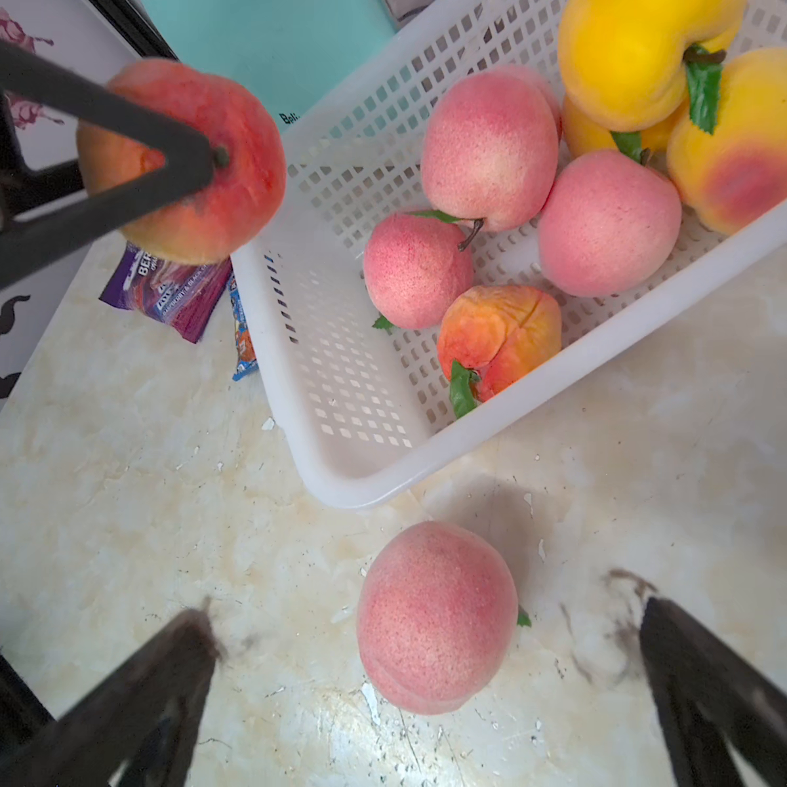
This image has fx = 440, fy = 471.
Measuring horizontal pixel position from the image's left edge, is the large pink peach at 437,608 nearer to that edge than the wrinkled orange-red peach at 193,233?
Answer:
No.
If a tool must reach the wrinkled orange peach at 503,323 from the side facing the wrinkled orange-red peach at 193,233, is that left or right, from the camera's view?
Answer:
Left.
